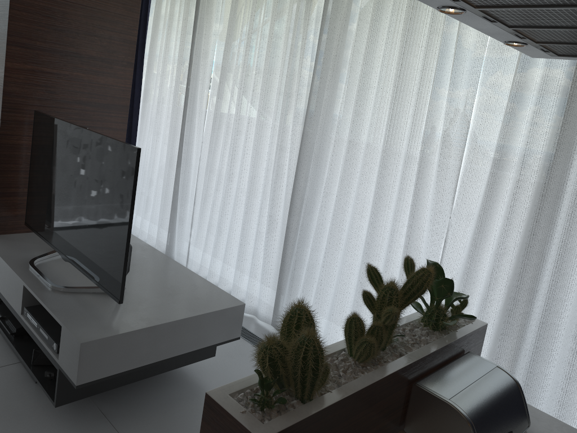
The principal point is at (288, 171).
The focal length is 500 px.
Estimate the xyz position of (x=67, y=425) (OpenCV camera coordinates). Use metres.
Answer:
(-0.99, 1.14, 2.24)

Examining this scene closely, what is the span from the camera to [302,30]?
10.8ft

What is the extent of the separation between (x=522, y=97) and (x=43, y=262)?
2.59 meters

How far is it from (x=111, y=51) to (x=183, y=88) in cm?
103

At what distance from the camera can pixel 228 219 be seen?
3838 millimetres

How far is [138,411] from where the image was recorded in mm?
2411

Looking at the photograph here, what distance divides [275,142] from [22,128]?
1.59 m

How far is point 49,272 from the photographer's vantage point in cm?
262

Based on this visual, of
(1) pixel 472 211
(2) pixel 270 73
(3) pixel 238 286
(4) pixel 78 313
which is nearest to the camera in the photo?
(4) pixel 78 313

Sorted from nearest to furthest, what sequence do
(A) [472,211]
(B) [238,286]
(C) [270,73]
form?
(A) [472,211] → (C) [270,73] → (B) [238,286]

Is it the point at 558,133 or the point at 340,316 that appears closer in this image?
the point at 558,133

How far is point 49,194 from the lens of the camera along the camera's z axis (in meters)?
2.77

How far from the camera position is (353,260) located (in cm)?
298

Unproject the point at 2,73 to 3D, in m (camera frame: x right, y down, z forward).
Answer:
(-1.66, -0.57, 2.89)

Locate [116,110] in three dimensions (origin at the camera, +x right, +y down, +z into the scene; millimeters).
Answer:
(-1173, -421, 3391)

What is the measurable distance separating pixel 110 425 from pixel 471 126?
7.28 feet

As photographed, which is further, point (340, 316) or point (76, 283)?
point (340, 316)

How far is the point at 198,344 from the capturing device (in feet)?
8.03

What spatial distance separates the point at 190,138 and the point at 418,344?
303 cm

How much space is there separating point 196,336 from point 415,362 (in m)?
1.39

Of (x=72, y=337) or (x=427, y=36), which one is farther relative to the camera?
(x=427, y=36)

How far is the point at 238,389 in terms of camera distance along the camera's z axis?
3.51 feet

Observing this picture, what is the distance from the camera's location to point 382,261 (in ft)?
9.33
